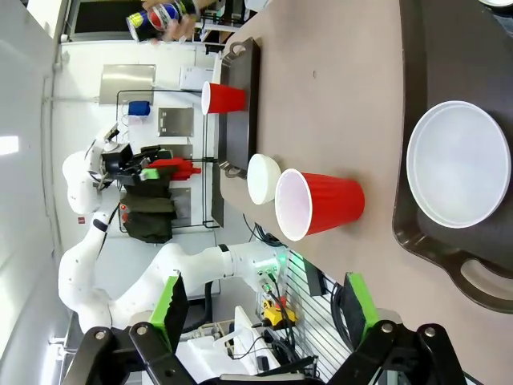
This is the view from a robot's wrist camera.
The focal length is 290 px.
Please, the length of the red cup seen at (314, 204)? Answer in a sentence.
It's 12.8 cm long.

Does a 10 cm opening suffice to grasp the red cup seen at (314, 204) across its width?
yes

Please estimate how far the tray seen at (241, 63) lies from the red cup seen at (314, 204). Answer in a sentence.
That's roughly 63.9 cm.

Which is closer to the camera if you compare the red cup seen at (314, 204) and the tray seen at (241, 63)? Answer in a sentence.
The nearer one is the red cup.

